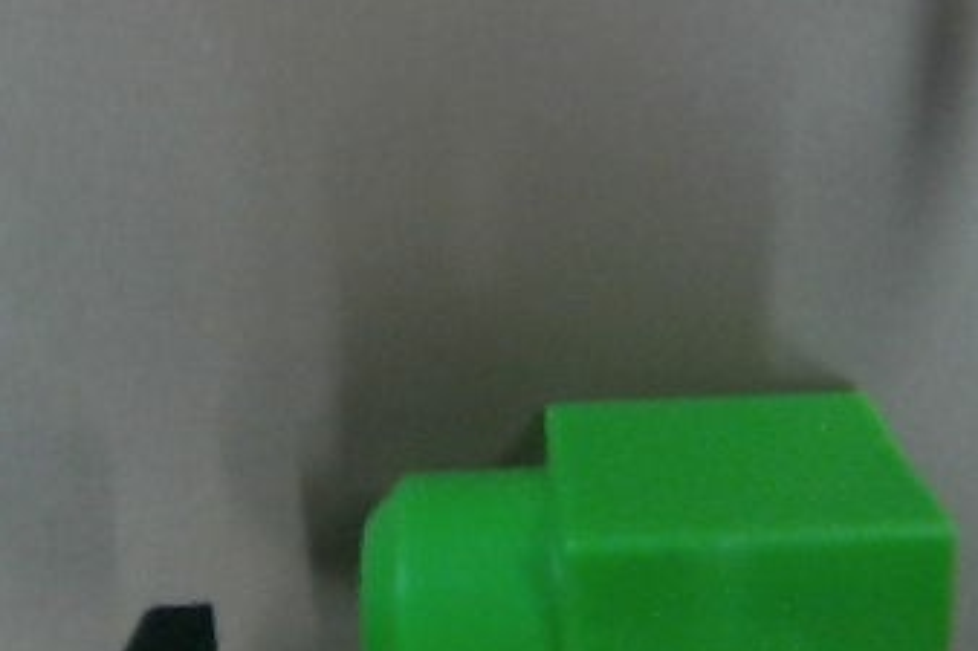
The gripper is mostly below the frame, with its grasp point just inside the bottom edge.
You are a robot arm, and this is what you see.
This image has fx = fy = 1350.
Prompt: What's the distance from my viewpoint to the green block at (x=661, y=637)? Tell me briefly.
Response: Roughly 0.128m.

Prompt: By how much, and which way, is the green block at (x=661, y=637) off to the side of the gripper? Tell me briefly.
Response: Close to 0.003m to the right.

